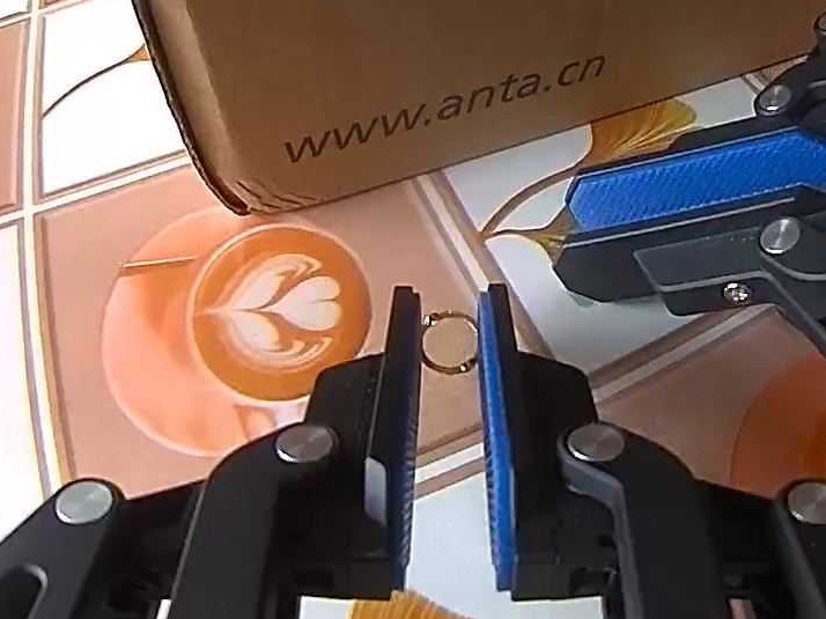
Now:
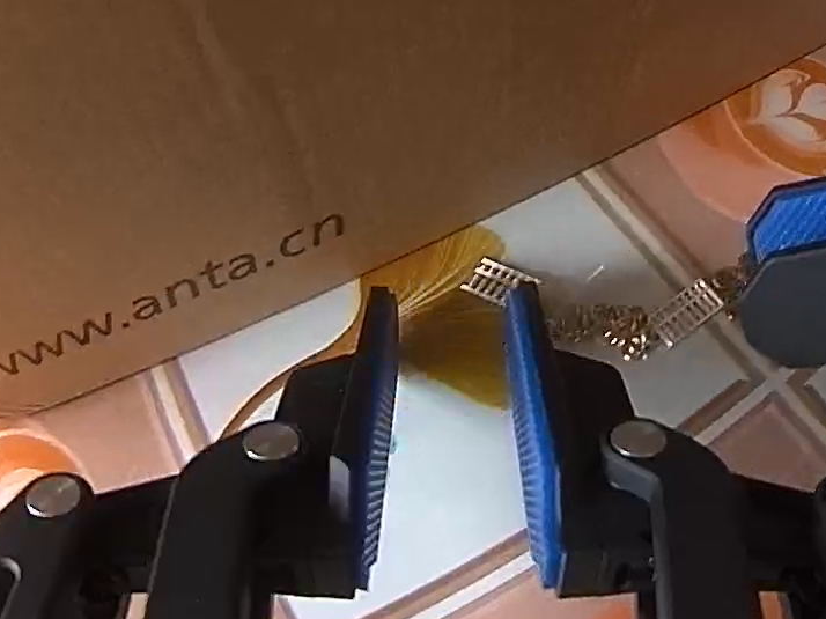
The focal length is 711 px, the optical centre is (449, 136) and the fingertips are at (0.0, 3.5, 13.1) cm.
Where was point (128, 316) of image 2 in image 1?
[434, 113]
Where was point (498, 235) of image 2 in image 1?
[690, 109]
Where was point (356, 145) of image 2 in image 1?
out of view
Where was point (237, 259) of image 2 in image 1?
[529, 77]
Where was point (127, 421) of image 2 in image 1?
[402, 224]
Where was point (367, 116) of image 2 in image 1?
out of view
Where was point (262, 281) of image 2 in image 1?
[532, 105]
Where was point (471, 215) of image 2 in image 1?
[674, 87]
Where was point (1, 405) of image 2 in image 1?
[282, 192]
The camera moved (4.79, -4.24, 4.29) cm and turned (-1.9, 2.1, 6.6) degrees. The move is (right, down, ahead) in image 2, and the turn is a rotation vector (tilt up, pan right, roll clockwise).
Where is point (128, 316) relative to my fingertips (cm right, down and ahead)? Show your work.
Match in image 1: (434, 113)
Lens distortion: too large to triangulate
Depth ≈ 11.6 cm
Right of the camera ≈ -5.8 cm
Down from the camera ≈ 3.3 cm
Offset = (right, down, depth) - fingertips = (-5.8, 3.3, 11.6) - (0.0, 3.5, 13.1) = (-5.8, -0.2, -1.5) cm
Is that point where the fingertips would close? no
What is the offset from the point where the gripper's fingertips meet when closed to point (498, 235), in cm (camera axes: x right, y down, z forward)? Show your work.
Match in image 1: (690, 109)
Lens distortion: small
Without the rotation = (690, 109) rotated by (1.9, -2.1, -6.6) degrees = (656, 60)
Shift in y = 60 - 235 = -175 px
Pixels from centre = 60 - 136 = -76 px
Depth = (focal length · move down - pixels from centre · move ahead) / shift = (711 · (-4.24) - (-76) · 4.29) / (-175) = (-3014.64 - (-326.04)) / (-175) = -2688.6 / (-175) = 15.4 cm
Right of the camera = (x - centre x) · depth / focal length = (498 - 449) · 15.4 / 711 = 1.1 cm
Down from the camera = (y - centre y) · depth / focal length = (235 - 136) · 15.4 / 711 = 2.1 cm
Offset = (right, down, depth) - fingertips = (1.1, 2.1, 15.4) - (0.0, 3.5, 13.1) = (1.1, -1.4, 2.3) cm
Is that point where the fingertips would close? no
